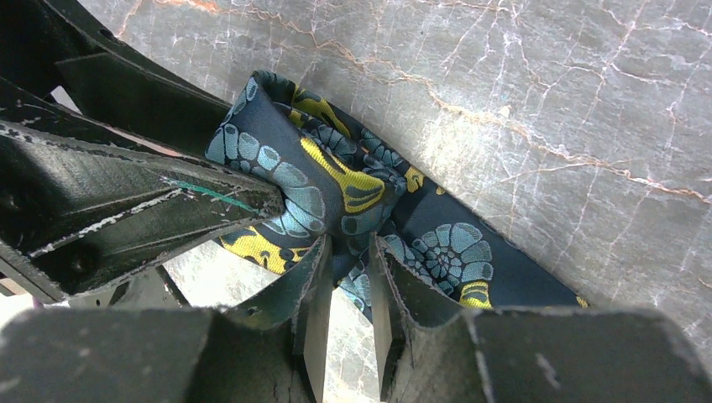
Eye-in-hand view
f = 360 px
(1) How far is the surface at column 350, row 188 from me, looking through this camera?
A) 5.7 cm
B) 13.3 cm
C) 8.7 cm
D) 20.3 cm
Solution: B
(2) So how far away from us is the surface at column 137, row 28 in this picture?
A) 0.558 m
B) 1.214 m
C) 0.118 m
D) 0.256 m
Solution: D
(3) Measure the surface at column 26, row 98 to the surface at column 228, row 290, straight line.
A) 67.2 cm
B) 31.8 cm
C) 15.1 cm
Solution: C
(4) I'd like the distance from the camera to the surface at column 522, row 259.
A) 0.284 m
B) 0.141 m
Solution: B
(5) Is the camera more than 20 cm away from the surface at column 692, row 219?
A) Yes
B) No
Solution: B
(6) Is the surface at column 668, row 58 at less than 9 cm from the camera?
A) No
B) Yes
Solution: A
